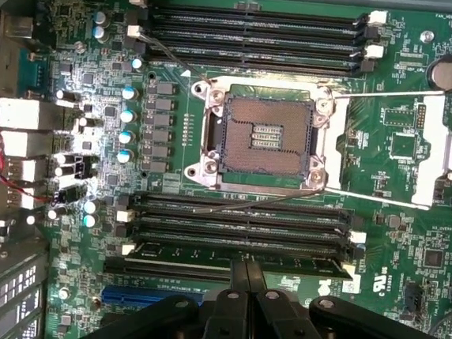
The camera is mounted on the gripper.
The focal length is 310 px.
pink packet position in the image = not in this picture
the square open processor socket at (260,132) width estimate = 5.9 cm
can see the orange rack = no
